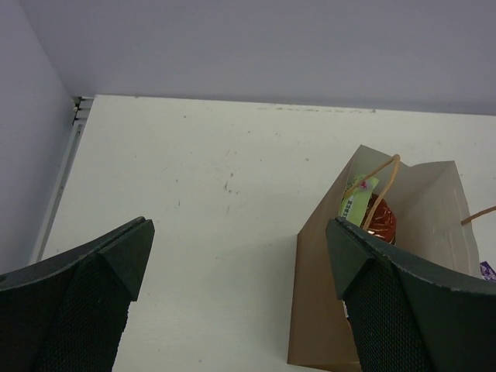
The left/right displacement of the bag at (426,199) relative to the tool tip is 210 mm to the right.
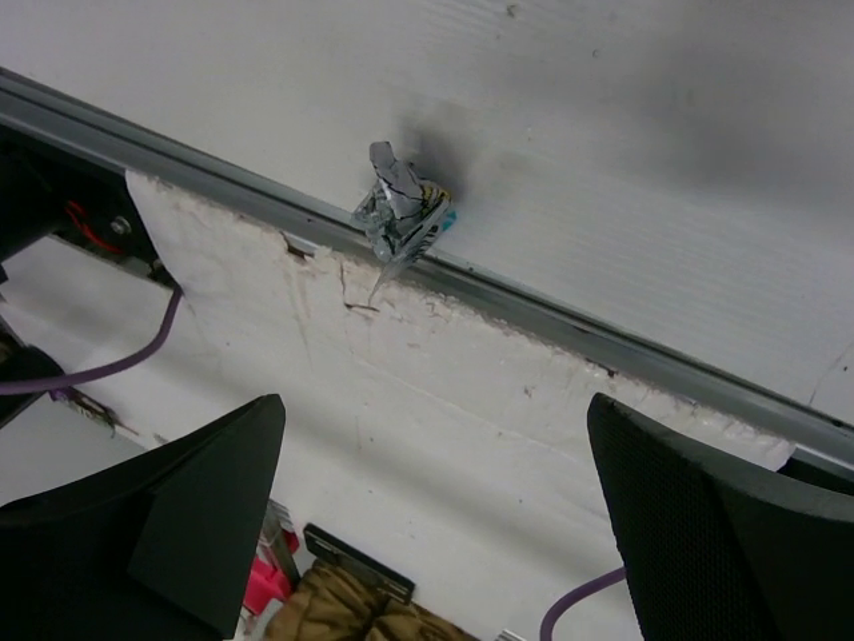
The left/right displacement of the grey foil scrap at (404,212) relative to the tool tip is 12 mm to the left.
